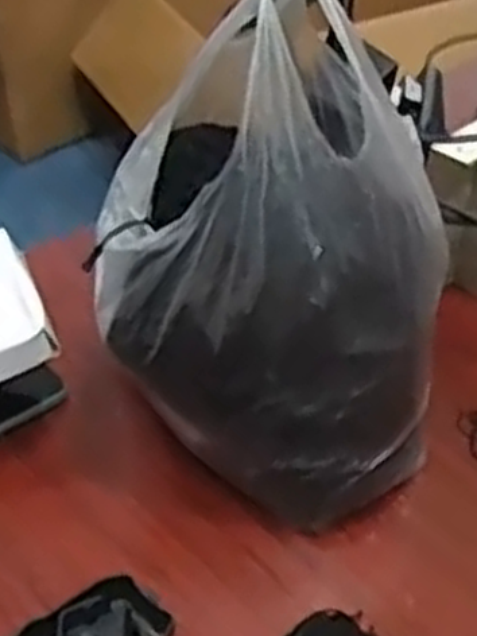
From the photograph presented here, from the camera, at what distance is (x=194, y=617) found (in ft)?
1.841

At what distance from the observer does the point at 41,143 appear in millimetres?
2365

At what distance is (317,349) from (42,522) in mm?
196

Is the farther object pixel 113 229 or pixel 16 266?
pixel 16 266

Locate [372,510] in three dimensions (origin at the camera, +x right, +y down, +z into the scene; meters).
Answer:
(0.076, 0.109, 0.595)

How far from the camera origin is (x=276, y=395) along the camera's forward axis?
1.783ft

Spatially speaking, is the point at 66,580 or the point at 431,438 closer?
the point at 66,580

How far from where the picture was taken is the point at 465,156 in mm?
705

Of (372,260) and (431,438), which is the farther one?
(431,438)

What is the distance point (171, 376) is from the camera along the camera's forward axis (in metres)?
0.553

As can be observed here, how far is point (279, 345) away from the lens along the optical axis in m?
0.532

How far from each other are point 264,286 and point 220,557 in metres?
0.164

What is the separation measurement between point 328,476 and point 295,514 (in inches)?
1.35

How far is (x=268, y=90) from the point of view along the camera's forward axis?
1.671ft

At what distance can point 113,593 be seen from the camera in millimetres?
533

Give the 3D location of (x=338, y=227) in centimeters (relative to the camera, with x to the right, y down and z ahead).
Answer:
(4.8, -4.2, 51.5)

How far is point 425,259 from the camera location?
21.76 inches

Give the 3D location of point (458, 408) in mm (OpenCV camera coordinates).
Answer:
(138, 57, 657)

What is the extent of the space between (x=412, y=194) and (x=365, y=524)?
0.609 ft

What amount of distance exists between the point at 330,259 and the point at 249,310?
0.152 feet

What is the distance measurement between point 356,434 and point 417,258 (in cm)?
9.7
